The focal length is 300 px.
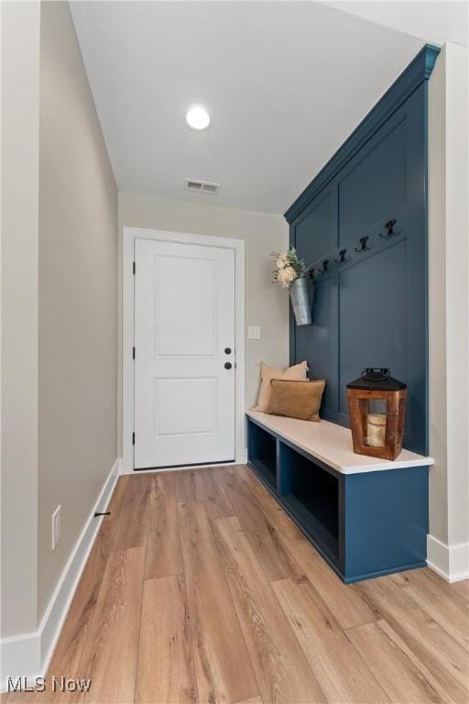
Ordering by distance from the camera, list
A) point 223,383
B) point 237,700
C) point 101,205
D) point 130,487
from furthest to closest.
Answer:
point 223,383 > point 130,487 > point 101,205 > point 237,700

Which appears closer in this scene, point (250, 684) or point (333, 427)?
point (250, 684)

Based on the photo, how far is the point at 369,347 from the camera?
1831 millimetres

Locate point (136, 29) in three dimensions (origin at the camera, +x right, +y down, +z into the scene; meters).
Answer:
(-0.43, -1.41, 1.30)

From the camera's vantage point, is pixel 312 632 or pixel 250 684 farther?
pixel 312 632

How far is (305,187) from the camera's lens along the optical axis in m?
2.50

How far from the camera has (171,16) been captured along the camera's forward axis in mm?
1253

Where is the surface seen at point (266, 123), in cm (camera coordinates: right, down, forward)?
(19, -140, 182)

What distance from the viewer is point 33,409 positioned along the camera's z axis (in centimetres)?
89

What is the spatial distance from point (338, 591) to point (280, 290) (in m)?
2.33

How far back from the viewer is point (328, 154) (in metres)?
2.10

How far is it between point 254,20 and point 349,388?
169 cm

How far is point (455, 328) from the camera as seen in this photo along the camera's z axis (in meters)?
1.33

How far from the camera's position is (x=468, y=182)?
1348 mm

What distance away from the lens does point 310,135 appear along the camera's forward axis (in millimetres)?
1920

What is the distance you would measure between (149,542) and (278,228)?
2.77 metres

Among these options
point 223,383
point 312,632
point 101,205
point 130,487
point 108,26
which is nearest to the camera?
point 312,632

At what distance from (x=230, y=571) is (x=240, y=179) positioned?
2.58 metres

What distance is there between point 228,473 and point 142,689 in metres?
1.69

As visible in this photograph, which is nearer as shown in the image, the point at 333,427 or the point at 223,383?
the point at 333,427

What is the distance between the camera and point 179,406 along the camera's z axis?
264 centimetres

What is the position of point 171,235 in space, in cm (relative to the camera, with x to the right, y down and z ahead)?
(-56, -104, 264)

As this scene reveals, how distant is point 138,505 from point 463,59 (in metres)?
2.93
